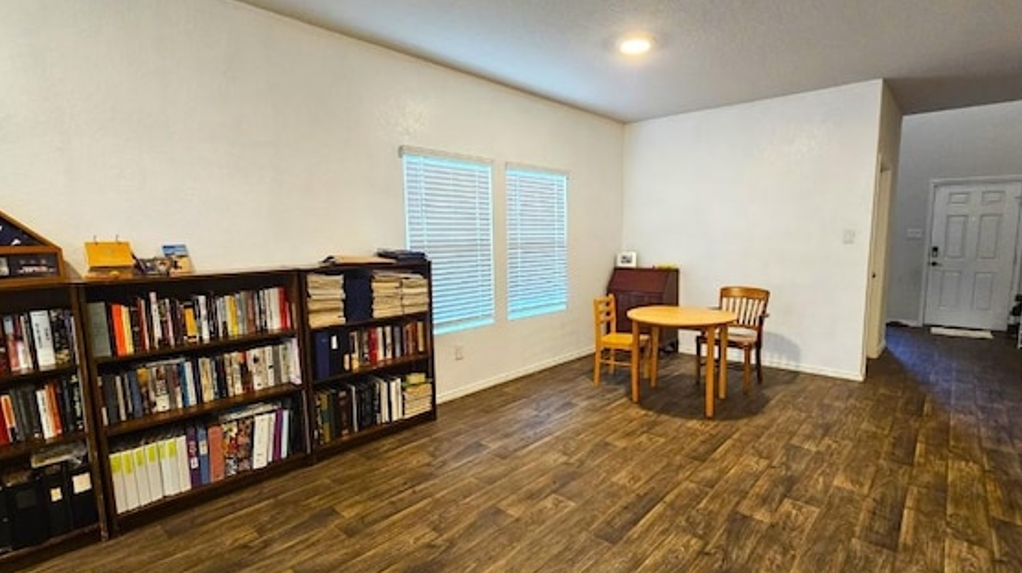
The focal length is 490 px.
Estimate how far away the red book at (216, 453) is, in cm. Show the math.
Endpoints: (215, 425), (217, 481)
Actual size ≈ 28.0 cm
Apparent size = √((217 - 215)² + (481 - 425)²) = 56 px
Depth = focal length × actual size / apparent size = 490 × 28.0 / 56 = 245.0 cm
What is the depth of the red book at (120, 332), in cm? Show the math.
Endpoints: (118, 304), (123, 355)
Actual size ≈ 22.9 cm
Apparent size = √((123 - 118)² + (355 - 304)²) = 51 px
Depth = focal length × actual size / apparent size = 490 × 22.9 / 51 = 220.0 cm
